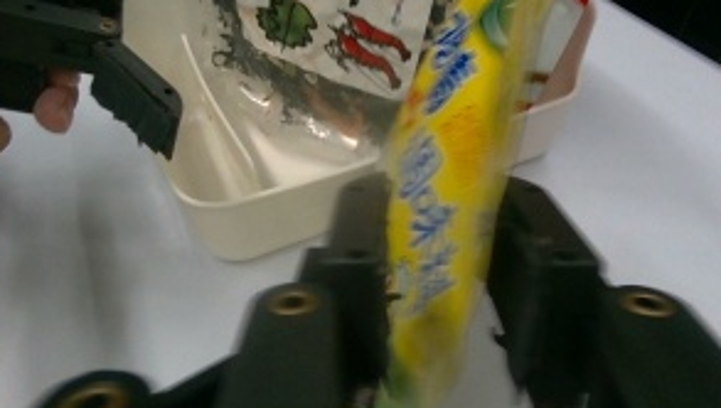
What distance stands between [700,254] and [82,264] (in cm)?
31.4

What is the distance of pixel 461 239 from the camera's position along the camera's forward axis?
9.0 cm

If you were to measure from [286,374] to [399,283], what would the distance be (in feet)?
0.126

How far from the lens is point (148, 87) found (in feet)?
0.588

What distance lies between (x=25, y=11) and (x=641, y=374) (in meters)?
0.198

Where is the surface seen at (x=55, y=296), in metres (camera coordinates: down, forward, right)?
(0.043, 0.255, -0.142)

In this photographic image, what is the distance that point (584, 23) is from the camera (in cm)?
28.0

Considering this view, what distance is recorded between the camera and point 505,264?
0.296ft

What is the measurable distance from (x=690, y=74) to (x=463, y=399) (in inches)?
12.80

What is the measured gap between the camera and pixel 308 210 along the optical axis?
0.252 meters

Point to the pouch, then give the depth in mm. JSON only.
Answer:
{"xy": [444, 197], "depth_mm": 90}

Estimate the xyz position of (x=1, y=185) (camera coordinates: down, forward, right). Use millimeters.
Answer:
(-10, 307, -201)

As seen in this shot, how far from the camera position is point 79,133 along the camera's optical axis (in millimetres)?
338

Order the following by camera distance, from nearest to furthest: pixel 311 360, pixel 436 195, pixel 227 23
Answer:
1. pixel 311 360
2. pixel 436 195
3. pixel 227 23

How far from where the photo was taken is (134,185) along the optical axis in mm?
306

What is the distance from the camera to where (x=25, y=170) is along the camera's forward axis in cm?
31.5

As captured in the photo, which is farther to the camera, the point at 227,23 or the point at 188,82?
the point at 188,82

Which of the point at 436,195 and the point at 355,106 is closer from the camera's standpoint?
the point at 436,195
